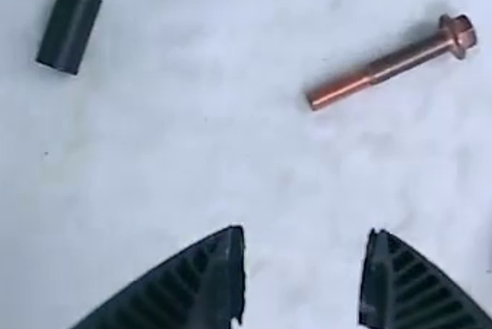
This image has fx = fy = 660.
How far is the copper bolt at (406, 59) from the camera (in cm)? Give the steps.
Real span ≈ 7.2 cm
Edge pixels: (311, 107), (473, 26)
Apparent span = √((473 - 311)² + (107 - 26)²) = 181 px
Depth = focal length · real span / apparent span = 660 · 7.2 / 181 = 26.3 cm
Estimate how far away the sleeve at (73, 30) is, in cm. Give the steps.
Real span ≈ 1.7 cm
Edge pixels: (47, 22), (89, 36)
Apparent span = √((89 - 47)² + (36 - 22)²) = 44 px
Depth = focal length · real span / apparent span = 660 · 1.7 / 44 = 25.5 cm
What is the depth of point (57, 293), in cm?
27.4
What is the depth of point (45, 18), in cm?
27.5
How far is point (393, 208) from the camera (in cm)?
27.5
